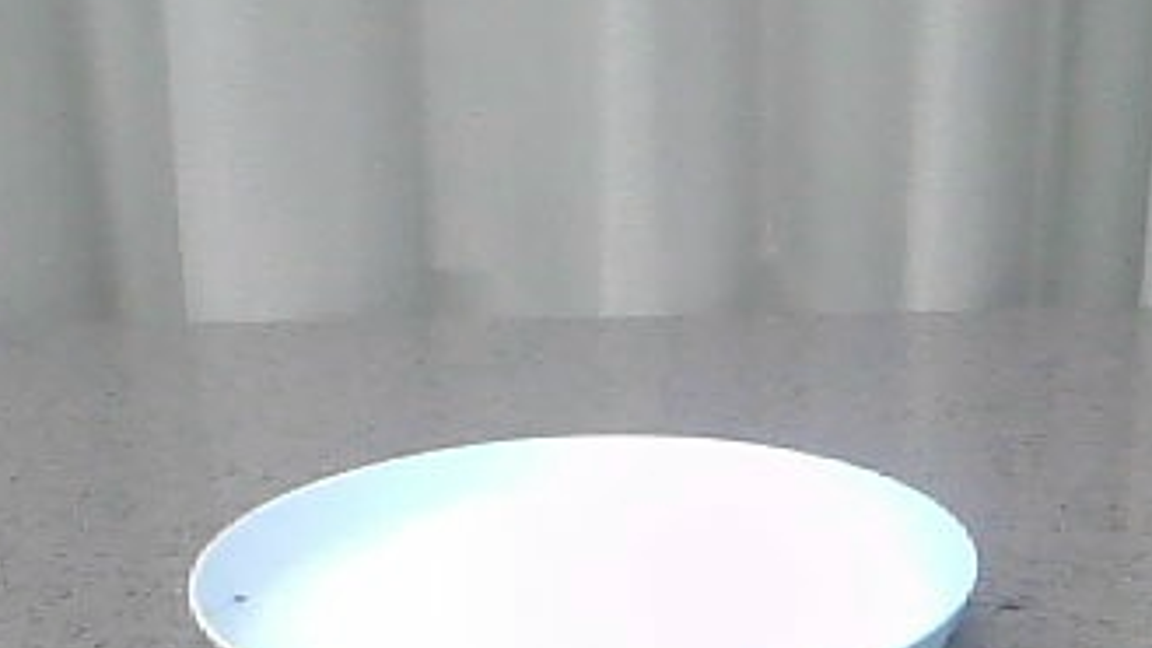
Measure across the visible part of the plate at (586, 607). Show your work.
Physical span: about 17.5 cm
Edge pixels: (194, 609), (961, 609)
Apparent span = 961 - 194 = 767 px
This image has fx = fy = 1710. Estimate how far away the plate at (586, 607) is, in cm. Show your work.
Distance = focal length * physical span / apparent span = 1710 * 17.5 / 767 = 39.0 cm
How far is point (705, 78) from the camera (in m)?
0.719
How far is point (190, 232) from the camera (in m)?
0.737
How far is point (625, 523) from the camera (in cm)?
47.9
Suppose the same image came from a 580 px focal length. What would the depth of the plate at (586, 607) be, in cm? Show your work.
Distance = focal length * physical span / apparent span = 580 * 17.5 / 767 = 13.2 cm
